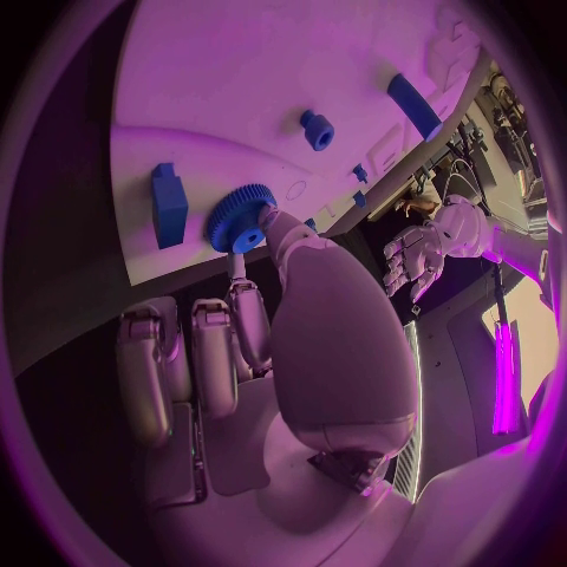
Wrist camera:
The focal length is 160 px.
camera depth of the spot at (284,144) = 0.074 m
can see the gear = yes
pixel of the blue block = (168,202)
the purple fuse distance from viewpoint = not found
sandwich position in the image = not in this picture
